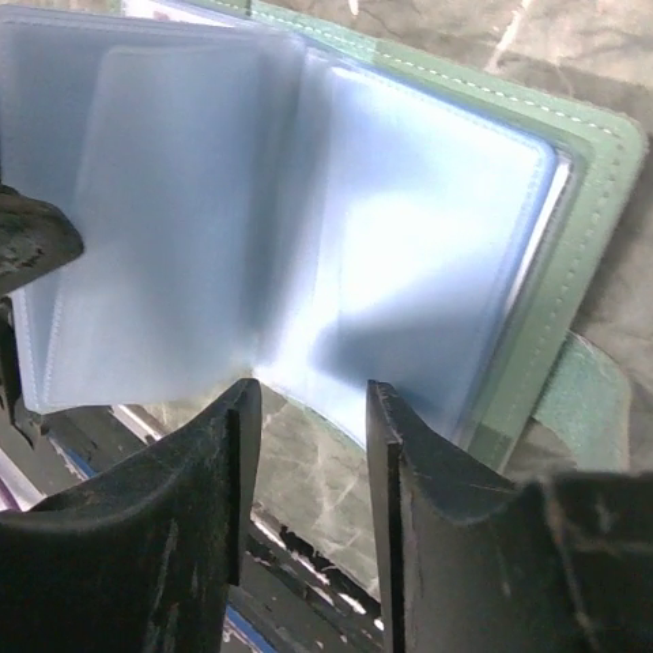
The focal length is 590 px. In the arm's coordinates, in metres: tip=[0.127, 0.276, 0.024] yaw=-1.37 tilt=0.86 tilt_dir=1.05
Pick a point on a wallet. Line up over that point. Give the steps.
Wallet: pixel (340, 203)
Going straight down, the gripper lands at: (342, 383)
Error right in the picture ≈ 0.000 m
Error up in the picture ≈ 0.047 m
Picture right, in the arm's axes = (cos(yaw), sin(yaw)) = (cos(-1.37), sin(-1.37)) = (0.199, -0.980)
Picture up, in the arm's axes = (-sin(yaw), cos(yaw)) = (0.980, 0.199)
Move = error right × picture right + error up × picture up = 0.000 × (0.199, -0.980) + 0.047 × (0.980, 0.199) = (0.046, 0.009) m
Goal = tip + move = (0.127, 0.276) + (0.046, 0.009) = (0.173, 0.285) m
Length of the move = √(0.046² + 0.009²) = 0.047 m
Lined up before moving (within 0.02 m)? 0.047 ≥ 0.02, so no
